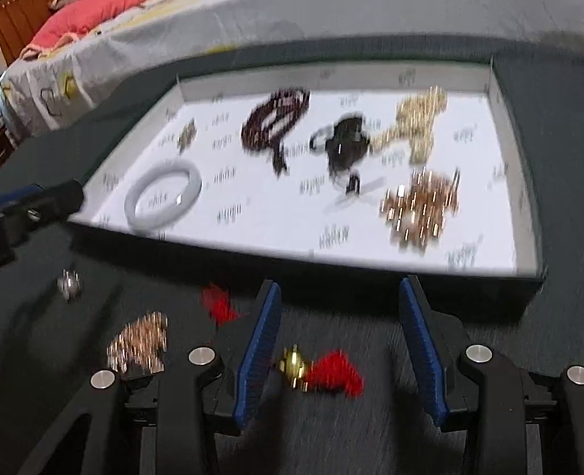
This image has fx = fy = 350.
Which of the spot at pixel (409, 202) or the spot at pixel (390, 66) is the shorter distance from the camera? Answer: spot at pixel (409, 202)
Find the distance between the spot at pixel (418, 187) and the camera. (in inches) Round it. Leave out the unit. Answer: 8
Please determine how far apart the spot at pixel (418, 187) and the spot at pixel (335, 187) are. (in inches) Round it. Leave out the unit. Answer: 2
Along the viewing direction, how far away is the spot at pixel (172, 213), in inches? Round it. Leave out the unit. Answer: 10
depth from camera for the spot at pixel (402, 427)
(in inches) Round it. Leave out the unit. Answer: 5
What's the distance to the spot at pixel (335, 187) from the camera position, in inches? Round it. Leave out the unit. Answer: 9
